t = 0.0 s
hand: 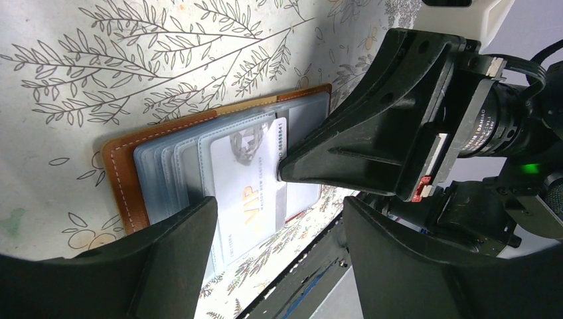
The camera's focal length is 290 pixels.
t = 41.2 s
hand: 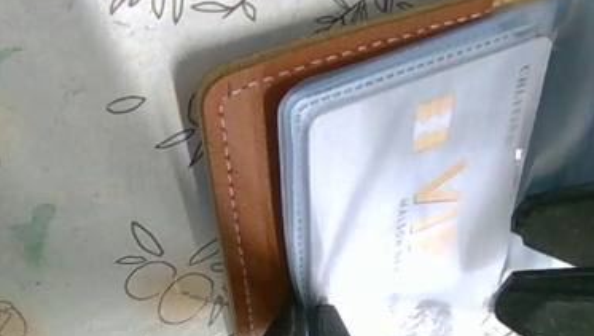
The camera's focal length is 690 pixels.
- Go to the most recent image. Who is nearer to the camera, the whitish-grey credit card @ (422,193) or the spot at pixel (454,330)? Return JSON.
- {"answer": "whitish-grey credit card @ (422,193)"}
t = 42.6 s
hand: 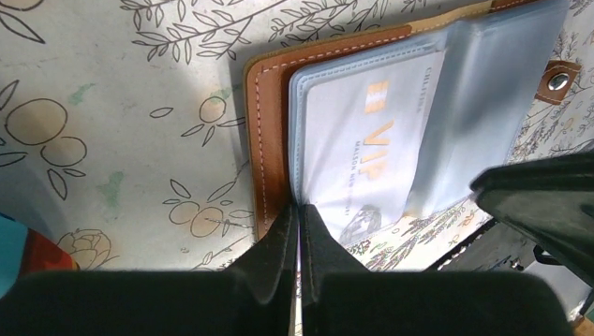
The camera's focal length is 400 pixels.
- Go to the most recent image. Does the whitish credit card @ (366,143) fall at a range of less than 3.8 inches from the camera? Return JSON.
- {"answer": false}
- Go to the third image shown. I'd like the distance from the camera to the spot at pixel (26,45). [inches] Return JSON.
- {"answer_in": 3.4}
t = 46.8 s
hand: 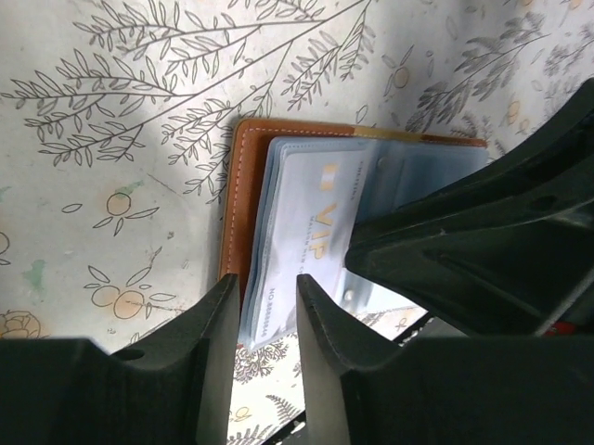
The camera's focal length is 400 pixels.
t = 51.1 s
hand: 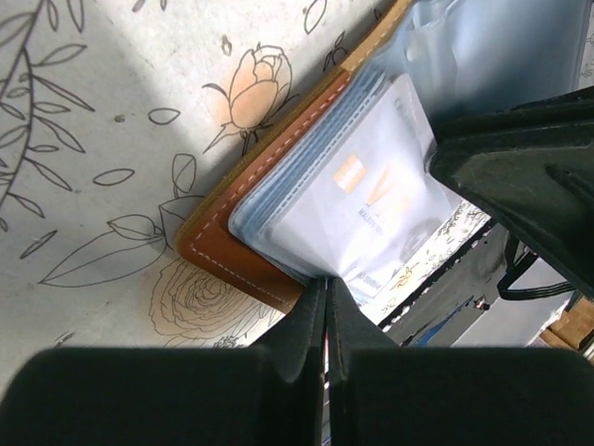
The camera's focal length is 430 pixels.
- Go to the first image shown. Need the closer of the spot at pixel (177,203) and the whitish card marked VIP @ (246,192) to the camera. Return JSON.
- {"answer": "spot at pixel (177,203)"}
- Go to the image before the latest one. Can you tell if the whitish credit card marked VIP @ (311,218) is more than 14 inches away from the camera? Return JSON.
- {"answer": false}
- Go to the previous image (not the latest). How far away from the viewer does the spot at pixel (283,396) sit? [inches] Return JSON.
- {"answer_in": 9.1}
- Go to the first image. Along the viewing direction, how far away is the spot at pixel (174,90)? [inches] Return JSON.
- {"answer_in": 5.1}
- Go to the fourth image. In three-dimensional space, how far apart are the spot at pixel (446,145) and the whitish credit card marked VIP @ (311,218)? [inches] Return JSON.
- {"answer_in": 3.4}
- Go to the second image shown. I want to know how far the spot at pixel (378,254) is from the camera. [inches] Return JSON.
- {"answer_in": 5.7}
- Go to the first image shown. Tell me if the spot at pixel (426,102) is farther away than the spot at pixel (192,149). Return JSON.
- {"answer": true}
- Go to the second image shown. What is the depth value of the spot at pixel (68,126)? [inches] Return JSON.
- {"answer_in": 4.2}
